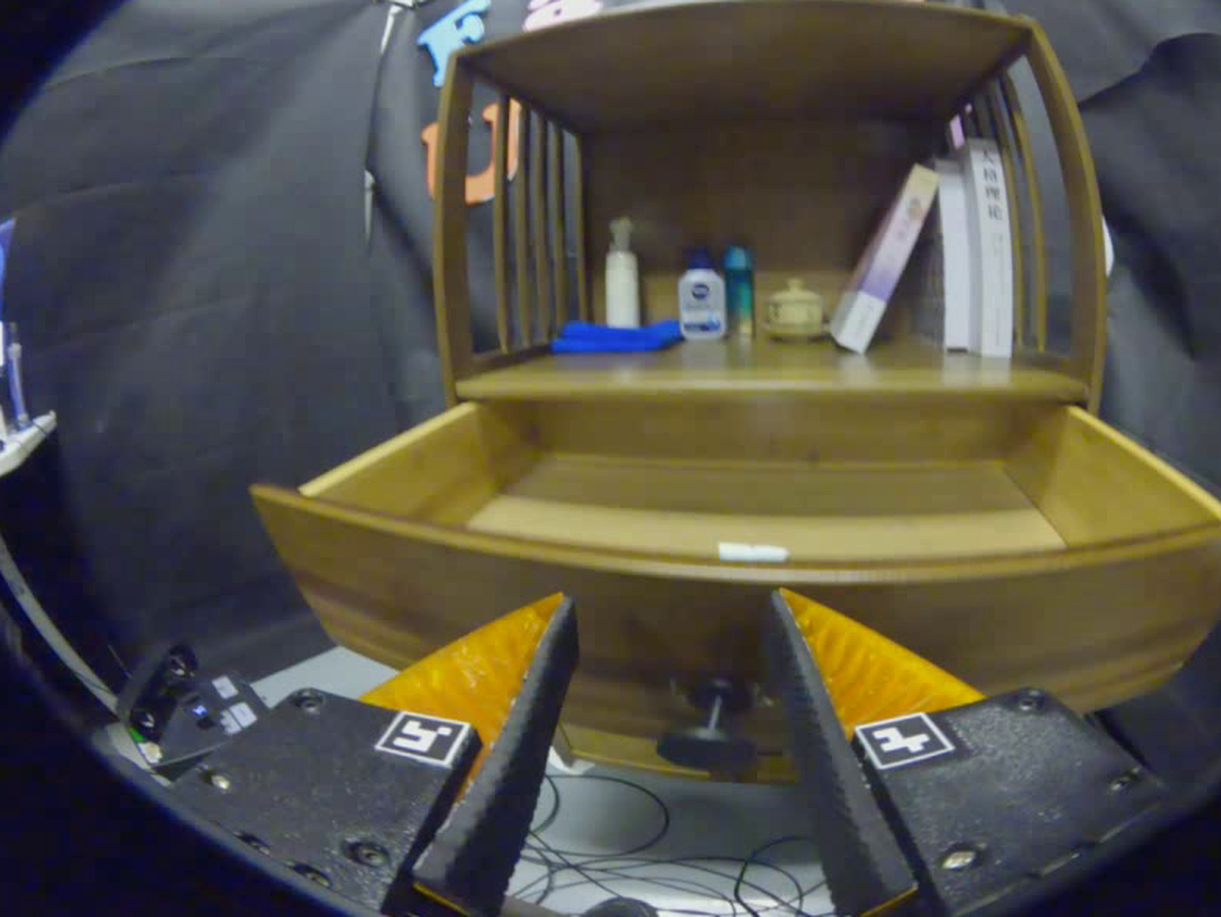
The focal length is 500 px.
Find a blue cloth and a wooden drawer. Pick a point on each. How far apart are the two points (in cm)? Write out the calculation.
Blue cloth: pixel (583, 338), depth ≈ 58.4 cm
Wooden drawer: pixel (986, 525), depth ≈ 32.9 cm
Difference across the image ≈ 40.6 cm
Depth difference = 58.4 - 32.9 = 25.5 cm
Distance = √(difference across the image² + depth difference²) = √(40.6² + 25.5²) = 47.9 cm
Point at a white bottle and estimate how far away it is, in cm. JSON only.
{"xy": [625, 283], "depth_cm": 65.2}
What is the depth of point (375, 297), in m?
1.066
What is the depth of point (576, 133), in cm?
60.8
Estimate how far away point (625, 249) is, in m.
0.655
